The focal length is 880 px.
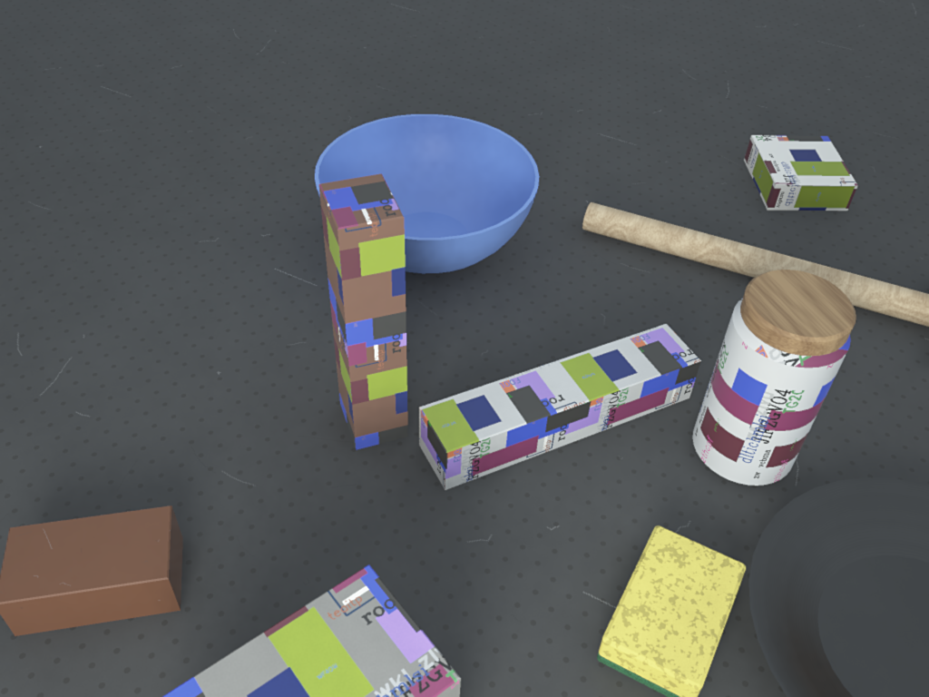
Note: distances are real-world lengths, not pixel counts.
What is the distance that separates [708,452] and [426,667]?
0.279m

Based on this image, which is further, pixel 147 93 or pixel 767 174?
pixel 147 93

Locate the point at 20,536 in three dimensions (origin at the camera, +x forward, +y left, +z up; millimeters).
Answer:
(508, 256, -109)

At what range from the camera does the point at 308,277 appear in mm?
736

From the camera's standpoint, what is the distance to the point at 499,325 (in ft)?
2.304

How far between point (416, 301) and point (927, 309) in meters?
0.409

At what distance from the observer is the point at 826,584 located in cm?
54.0

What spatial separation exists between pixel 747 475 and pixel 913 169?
48.1cm

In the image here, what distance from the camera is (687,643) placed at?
0.487 meters

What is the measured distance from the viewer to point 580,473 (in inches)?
23.62

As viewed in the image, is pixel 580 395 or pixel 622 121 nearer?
pixel 580 395

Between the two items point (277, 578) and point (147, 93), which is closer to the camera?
point (277, 578)

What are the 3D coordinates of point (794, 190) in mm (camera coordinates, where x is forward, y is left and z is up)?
(811, -304, 146)

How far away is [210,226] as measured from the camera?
2.562ft

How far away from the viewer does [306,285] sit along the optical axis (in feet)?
2.390

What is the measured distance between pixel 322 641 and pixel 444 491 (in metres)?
0.194

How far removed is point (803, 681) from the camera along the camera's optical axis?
0.483 meters
